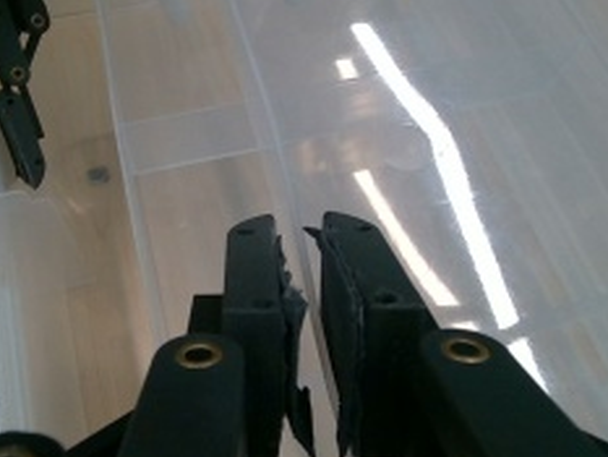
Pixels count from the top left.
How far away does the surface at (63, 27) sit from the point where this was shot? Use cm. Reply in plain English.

The surface at (63, 27) appears at a camera distance of 36.3 centimetres.

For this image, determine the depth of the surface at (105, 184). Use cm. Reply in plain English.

The distance from the camera to the surface at (105, 184) is 31.9 centimetres.

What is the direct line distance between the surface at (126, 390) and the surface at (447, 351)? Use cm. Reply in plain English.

distance from the surface at (126, 390) to the surface at (447, 351) is roughly 23.4 centimetres

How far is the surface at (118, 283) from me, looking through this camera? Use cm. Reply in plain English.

Measured from the camera, the surface at (118, 283) is 29.5 centimetres away.

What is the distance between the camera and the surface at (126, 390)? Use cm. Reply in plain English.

Relative to the camera, the surface at (126, 390) sits at a depth of 27.2 centimetres.

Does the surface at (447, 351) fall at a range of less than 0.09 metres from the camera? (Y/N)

Y

